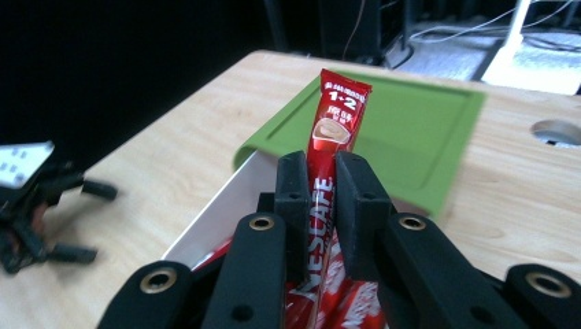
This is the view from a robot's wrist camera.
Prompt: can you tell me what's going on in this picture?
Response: a black gripper is holding a nescafe coffee stick over a white box of similar packets on a wooden table, with a flat green thing behind it.

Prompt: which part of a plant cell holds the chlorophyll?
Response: the chloroplasts

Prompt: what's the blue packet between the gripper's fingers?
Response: it's red, not blue, a nescafe stick

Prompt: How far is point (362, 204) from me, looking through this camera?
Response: 7.3 cm

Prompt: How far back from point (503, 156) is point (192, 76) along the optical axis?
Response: 95.1 cm

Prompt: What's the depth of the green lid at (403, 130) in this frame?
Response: 21.0 cm

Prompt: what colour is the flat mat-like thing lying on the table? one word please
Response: green

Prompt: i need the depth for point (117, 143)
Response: 107.8 cm

